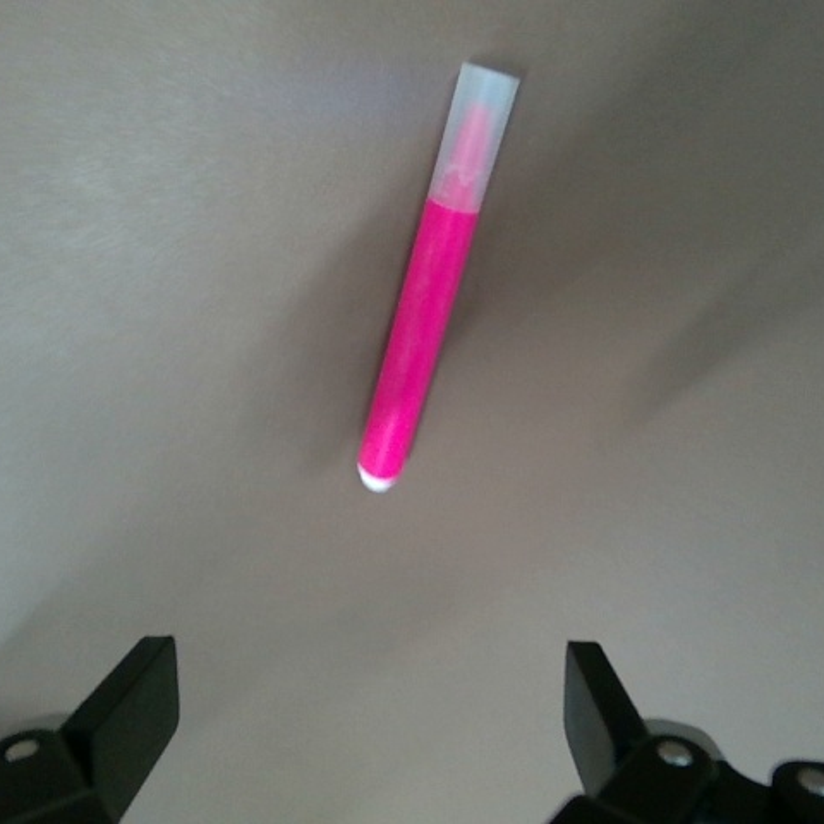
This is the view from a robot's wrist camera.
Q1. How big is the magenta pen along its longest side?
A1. 13.5 cm or so.

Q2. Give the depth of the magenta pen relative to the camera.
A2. That's 20.7 cm.

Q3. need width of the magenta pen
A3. It's about 1.7 cm across.

